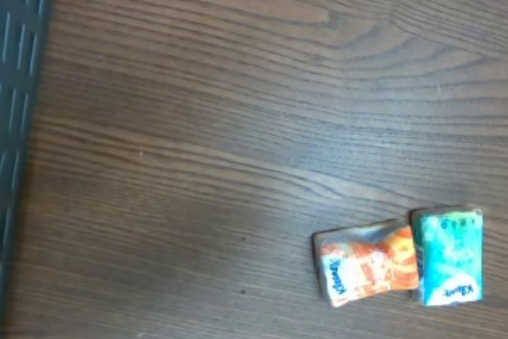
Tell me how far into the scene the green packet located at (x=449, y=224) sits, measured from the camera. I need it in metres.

Around 0.349 metres.

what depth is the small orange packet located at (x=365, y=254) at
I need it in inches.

Looks like 13.4 inches.

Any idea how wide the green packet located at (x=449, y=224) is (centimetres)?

5.1 centimetres

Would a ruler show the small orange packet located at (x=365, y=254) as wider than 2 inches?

Yes.

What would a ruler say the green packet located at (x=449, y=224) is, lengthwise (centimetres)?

Around 7.6 centimetres long.

